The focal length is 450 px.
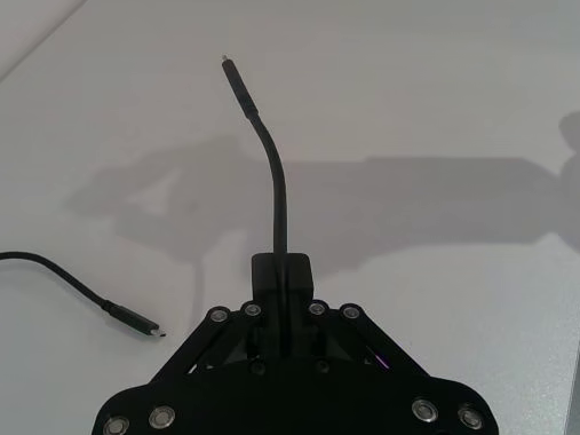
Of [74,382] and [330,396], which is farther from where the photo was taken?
[74,382]

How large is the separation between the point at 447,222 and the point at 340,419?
230 mm

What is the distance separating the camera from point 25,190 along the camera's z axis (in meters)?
0.317

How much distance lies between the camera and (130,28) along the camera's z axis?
46.6 cm

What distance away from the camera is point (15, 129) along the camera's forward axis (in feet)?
1.185

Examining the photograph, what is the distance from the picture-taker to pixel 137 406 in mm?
101

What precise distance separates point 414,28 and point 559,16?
0.150 m

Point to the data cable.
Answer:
(271,161)

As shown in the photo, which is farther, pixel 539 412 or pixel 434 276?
pixel 434 276

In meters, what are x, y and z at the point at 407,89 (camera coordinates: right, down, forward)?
(0.103, -0.112, 0.400)

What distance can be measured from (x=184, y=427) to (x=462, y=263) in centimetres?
22.9

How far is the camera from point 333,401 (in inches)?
4.09

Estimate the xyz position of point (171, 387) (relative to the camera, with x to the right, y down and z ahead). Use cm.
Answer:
(-2.8, 4.0, 10.6)

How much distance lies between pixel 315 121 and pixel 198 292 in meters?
0.177

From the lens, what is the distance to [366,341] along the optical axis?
0.456ft

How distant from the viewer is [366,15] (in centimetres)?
48.5

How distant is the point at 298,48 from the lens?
17.47 inches
